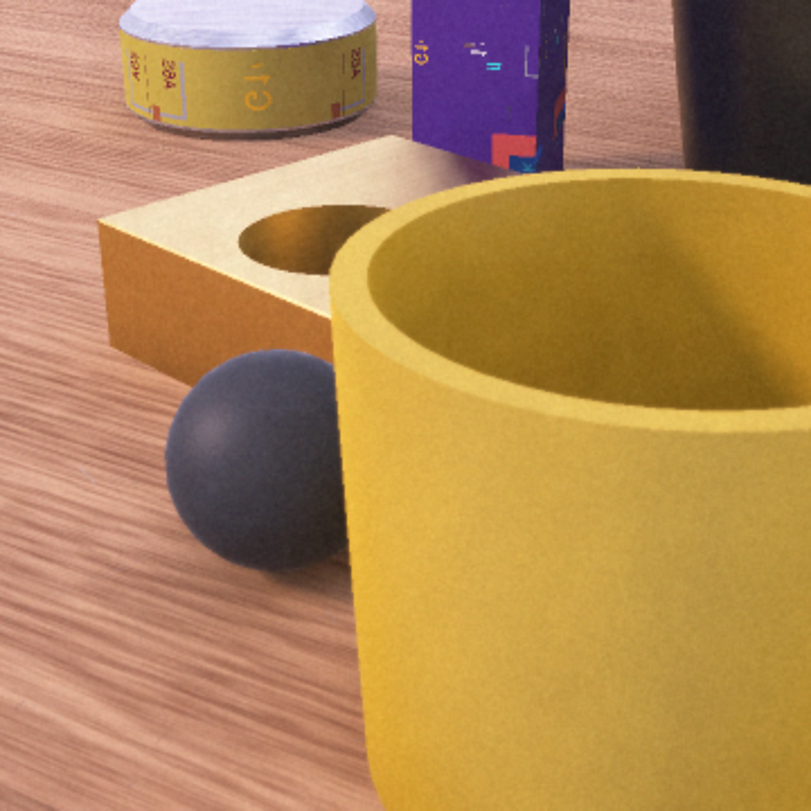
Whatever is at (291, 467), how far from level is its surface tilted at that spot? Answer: Approx. 64 degrees
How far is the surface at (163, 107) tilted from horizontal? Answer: Approx. 90 degrees
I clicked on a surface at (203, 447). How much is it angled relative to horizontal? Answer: Approx. 61 degrees
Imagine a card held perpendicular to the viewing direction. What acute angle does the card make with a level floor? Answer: Approx. 63 degrees
